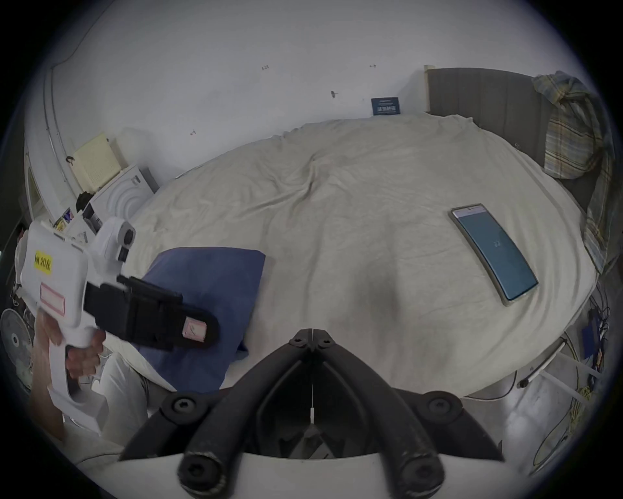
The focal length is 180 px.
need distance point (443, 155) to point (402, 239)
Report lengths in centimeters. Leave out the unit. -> 31.0
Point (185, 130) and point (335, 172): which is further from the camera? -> point (185, 130)
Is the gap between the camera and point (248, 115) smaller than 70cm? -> No.
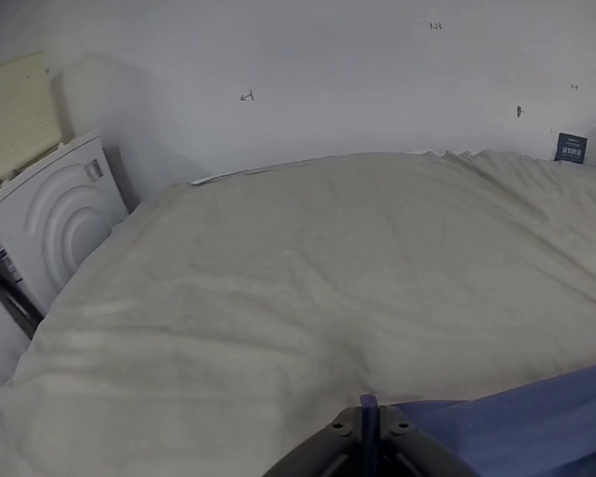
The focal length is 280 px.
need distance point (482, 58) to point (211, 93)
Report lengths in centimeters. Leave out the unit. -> 94.6
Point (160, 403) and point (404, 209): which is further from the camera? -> point (404, 209)
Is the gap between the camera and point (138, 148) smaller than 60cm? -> No.
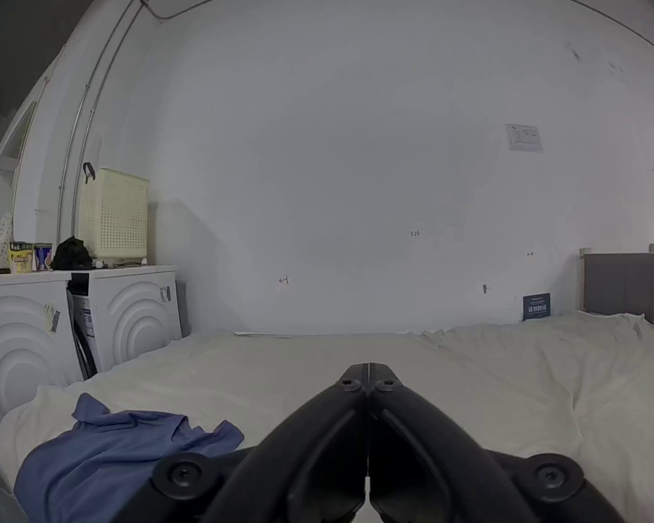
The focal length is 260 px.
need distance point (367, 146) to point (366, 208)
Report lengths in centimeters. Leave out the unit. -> 31.7
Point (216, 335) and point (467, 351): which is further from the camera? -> point (216, 335)
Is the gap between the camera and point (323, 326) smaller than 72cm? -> No.
